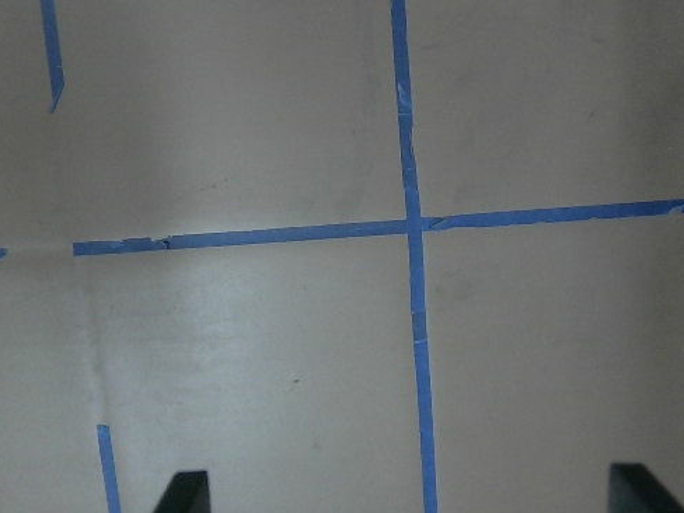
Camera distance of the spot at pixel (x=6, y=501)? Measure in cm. Depth: 52.4 cm.
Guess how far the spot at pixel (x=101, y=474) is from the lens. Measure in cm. About 51.3 cm from the camera.
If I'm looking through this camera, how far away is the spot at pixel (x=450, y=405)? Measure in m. It's about 0.477 m away.
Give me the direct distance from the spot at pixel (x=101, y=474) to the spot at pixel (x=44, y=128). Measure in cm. I get 26.6 cm.
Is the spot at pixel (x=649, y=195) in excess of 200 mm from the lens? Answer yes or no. yes
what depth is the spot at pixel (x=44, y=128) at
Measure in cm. 47.0 cm, roughly.
